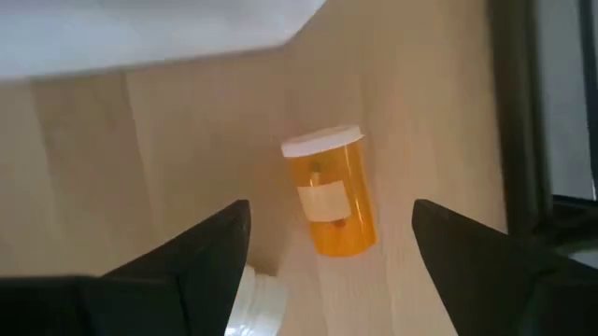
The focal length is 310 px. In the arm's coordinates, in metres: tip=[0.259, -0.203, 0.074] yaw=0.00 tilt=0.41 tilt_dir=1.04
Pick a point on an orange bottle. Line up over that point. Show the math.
Orange bottle: pixel (322, 153)
Going straight down, the gripper lands at: (288, 198)
Gap right in the picture ≈ 0.013 m
Gap up in the picture ≈ 0.026 m
Picture right, in the arm's axes = (cos(yaw), sin(yaw)) = (cos(0.00), sin(0.00)) = (1.000, 0.000)
Picture up, in the arm's axes = (-sin(yaw), cos(yaw)) = (0.000, 1.000)
Move = gap right * picture right + gap up * picture up = 0.013 * (1.000, 0.000) + 0.026 * (0.000, 1.000) = (0.013, 0.026) m
Goal = tip + move = (0.259, -0.203) + (0.013, 0.026) = (0.272, -0.177) m
Distance to move = sqrt(0.013^2 + 0.026^2) = 0.029 m
Lined up already (within 0.02 m)? 0.029 >= 0.02, so no
